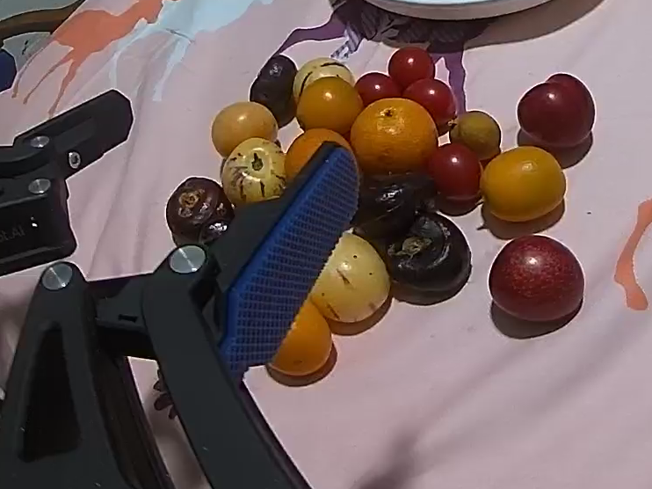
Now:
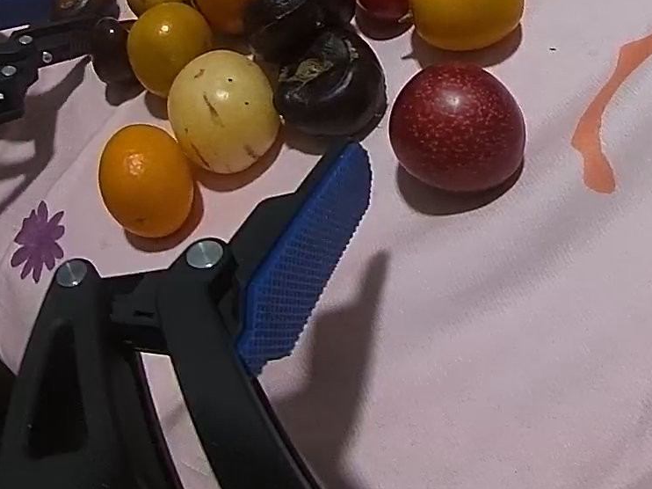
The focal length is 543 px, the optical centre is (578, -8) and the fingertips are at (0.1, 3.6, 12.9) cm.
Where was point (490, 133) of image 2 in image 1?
[565, 281]
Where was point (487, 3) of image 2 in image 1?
[542, 188]
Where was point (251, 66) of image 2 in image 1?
[366, 245]
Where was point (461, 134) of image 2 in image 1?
[546, 284]
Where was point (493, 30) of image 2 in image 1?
[546, 205]
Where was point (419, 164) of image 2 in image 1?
[517, 306]
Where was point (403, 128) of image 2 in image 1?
[504, 284]
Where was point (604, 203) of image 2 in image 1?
[642, 317]
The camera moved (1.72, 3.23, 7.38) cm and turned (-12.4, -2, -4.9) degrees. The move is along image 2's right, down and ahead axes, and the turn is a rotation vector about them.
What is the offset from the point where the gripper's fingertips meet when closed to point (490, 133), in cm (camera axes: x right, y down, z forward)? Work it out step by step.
In image 1: (565, 281)
Lens distortion: large, but it mostly cancels out here
With the camera's turn undone = (565, 281) rotated by (12.4, 2, 4.9) degrees = (566, 143)
Shift in x = 566 - 490 = 76 px
Pixels from centre = 566 - 578 = -12 px
Depth = (focal length * move right - pixels from centre * move ahead) / shift = (543 * 1.72 - (-12) * 7.38) / 76 = (933.96 - (-88.56)) / 76 = 1022.52 / 76 = 13.5 cm
Right of the camera = (x - centre x) * depth / focal length = (490 - 578) * 13.5 / 543 = -2.2 cm
Down from the camera = (y - centre y) * depth / focal length = (133 - (-8)) * 13.5 / 543 = 3.5 cm
Offset = (right, down, depth) - fingertips = (-2.2, 3.5, 13.5) - (0.1, 3.6, 12.9) = (-2.3, -0.1, 0.6) cm
Between the fingers? maybe
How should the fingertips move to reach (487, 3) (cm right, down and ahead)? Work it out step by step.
In image 1: (542, 188)
Lens distortion: small
With the camera's turn undone = (542, 188) rotated by (12.4, 2, 4.9) degrees = (552, 60)
Shift in x = 552 - 487 = 65 px
Pixels from centre = 552 - 578 = -26 px
Depth = (focal length * move right - pixels from centre * move ahead) / shift = (543 * 1.72 - (-26) * 7.38) / 65 = (933.96 - (-191.88)) / 65 = 1125.84 / 65 = 17.3 cm
Right of the camera = (x - centre x) * depth / focal length = (487 - 578) * 17.3 / 543 = -2.9 cm
Down from the camera = (y - centre y) * depth / focal length = (3 - (-8)) * 17.3 / 543 = 0.4 cm
Offset = (right, down, depth) - fingertips = (-2.9, 0.4, 17.3) - (0.1, 3.6, 12.9) = (-3.0, -3.2, 4.4) cm
Between the fingers? no
